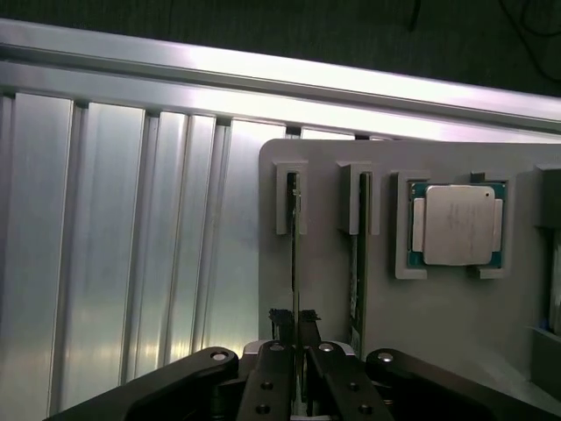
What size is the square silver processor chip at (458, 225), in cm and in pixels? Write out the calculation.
Actual span ≈ 4.2 cm
Opposite edges: (457, 264), (460, 185)
Span in the image = sqrt((460 - 457)^2 + (264 - 185)^2) = 79 px
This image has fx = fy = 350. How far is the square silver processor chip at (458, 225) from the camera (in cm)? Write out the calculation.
Depth = focal length * actual span / span in the image = 350 * 4.2 / 79 = 18.6 cm
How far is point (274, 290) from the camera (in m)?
0.193
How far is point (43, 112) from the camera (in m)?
0.189
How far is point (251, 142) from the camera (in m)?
0.195
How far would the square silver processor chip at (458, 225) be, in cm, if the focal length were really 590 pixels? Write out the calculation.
Depth = focal length * actual span / span in the image = 590 * 4.2 / 79 = 31.4 cm
